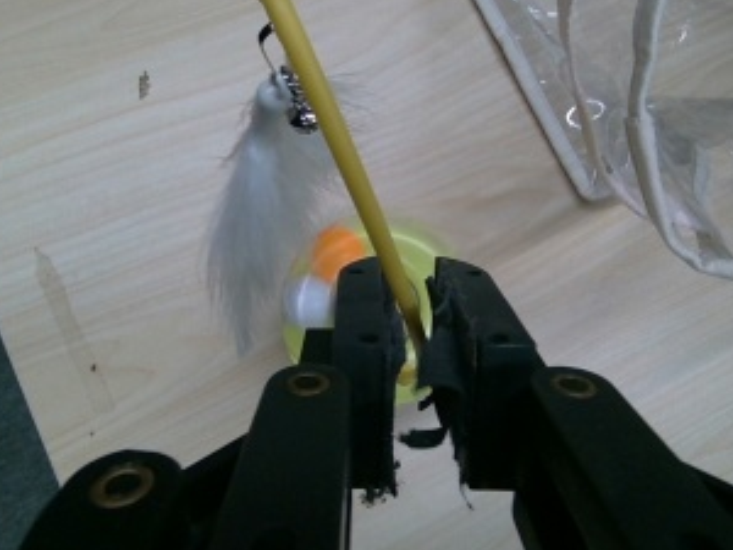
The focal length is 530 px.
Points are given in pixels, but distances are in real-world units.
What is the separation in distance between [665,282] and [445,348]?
0.277 meters

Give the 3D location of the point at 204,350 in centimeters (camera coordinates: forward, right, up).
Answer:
(27.6, -8.5, -4.0)

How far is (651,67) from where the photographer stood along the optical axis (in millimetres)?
170

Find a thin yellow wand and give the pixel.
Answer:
[335,143]

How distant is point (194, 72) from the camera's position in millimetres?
294

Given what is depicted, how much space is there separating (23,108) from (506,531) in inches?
13.48

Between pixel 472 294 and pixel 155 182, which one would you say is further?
pixel 155 182

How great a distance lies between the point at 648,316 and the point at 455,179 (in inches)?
5.47

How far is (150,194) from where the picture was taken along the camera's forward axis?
28.2cm

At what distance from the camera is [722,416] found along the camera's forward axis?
30.9 centimetres

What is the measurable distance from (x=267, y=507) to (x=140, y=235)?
0.839ft

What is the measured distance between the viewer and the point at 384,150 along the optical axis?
30.3 cm

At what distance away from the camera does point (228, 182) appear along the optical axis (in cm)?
28.8

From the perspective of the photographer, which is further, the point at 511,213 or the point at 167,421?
the point at 511,213

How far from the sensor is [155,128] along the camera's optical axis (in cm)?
28.7

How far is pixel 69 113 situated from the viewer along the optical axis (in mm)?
282

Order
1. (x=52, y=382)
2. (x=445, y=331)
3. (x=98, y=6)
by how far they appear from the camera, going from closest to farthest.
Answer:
(x=445, y=331), (x=52, y=382), (x=98, y=6)

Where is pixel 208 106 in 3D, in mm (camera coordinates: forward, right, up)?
(293, -87, 93)
